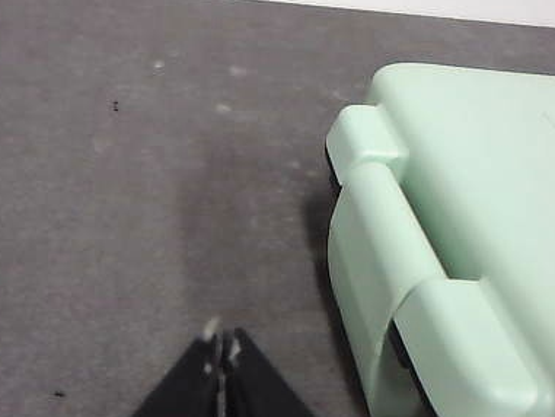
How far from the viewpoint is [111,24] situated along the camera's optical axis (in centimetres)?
57.6

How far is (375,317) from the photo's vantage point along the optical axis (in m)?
0.245

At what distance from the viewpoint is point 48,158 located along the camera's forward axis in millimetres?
379

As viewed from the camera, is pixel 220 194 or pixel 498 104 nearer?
pixel 498 104

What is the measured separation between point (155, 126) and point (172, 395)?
1.166 ft

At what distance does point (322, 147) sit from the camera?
1.461ft

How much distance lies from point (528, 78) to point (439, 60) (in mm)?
279

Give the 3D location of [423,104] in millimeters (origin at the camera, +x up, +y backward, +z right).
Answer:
(48, -309, 66)

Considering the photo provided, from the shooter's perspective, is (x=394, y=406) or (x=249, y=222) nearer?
(x=394, y=406)

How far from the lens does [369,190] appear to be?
27.2cm

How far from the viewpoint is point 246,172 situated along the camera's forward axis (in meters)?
0.405

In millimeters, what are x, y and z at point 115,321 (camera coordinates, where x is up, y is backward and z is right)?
(-49, -284, -70)

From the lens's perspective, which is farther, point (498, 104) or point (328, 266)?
point (328, 266)

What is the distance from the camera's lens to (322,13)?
0.693 metres

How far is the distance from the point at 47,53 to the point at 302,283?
11.97 inches

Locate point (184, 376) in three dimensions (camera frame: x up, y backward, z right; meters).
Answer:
(-0.025, -0.099, -0.014)

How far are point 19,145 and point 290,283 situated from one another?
0.615ft

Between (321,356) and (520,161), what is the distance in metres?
0.115

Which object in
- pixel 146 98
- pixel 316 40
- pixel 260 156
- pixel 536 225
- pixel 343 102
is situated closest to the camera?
pixel 536 225

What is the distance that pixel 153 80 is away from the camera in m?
0.492

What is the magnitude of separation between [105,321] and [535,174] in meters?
0.186

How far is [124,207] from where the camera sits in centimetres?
35.3

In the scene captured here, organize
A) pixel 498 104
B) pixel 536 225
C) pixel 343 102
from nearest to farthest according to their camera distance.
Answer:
1. pixel 536 225
2. pixel 498 104
3. pixel 343 102
